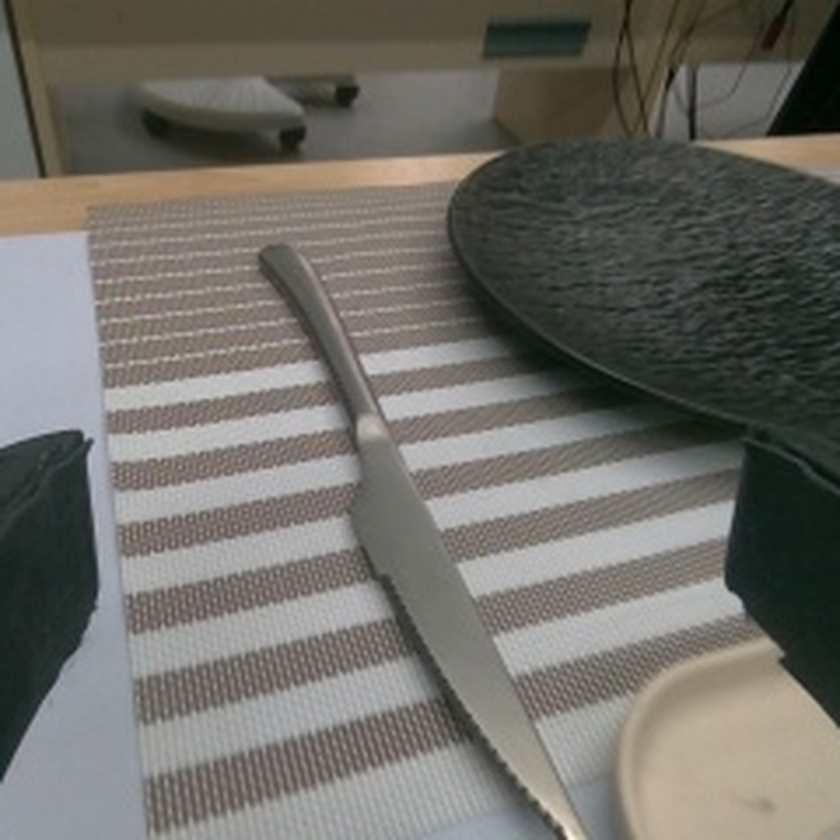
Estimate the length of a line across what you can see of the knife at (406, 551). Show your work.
Actual span ~ 2.1 cm
Opposite edges: (371, 569), (440, 536)
Apparent span = sqrt((440 - 371)**2 + (569 - 536)**2) = 76 px
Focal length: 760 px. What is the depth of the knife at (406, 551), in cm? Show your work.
Depth = focal length * actual span / apparent span = 760 * 2.1 / 76 = 21.0 cm
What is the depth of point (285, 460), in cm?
22.3
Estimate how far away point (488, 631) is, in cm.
18.0
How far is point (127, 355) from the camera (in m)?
0.254
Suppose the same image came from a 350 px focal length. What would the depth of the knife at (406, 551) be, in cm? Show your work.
Depth = focal length * actual span / apparent span = 350 * 2.1 / 76 = 9.7 cm
